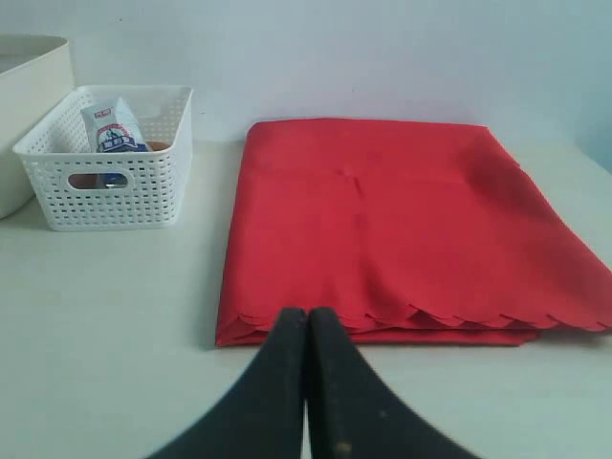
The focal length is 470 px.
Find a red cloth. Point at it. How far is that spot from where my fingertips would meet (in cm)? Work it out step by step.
Where the fingertips would meet: at (310, 343), depth ≈ 12.0 cm
Red cloth: at (408, 227), depth ≈ 47.9 cm
Forward = object depth - fingertip depth = 47.9 - 12.0 = 35.9 cm
Right of the fingertips ≈ 10.5 cm
Down from the fingertips ≈ -1.8 cm
Straight-line distance = √(forward² + right² + down²) = √(35.9² + 10.5² + (-1.8)²) = 37.4 cm
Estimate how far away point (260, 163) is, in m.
0.569
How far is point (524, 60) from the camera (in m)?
0.628
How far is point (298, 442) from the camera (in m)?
0.066
